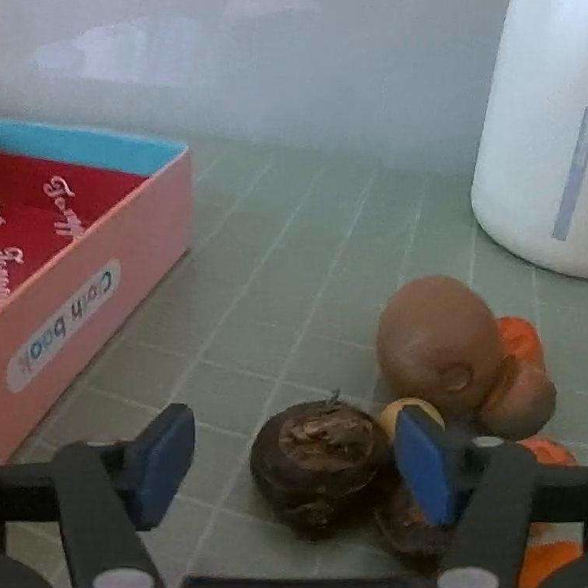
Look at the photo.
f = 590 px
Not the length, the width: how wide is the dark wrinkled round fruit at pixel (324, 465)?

About 4.3 cm across.

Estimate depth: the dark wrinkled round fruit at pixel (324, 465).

16.8 cm from the camera.

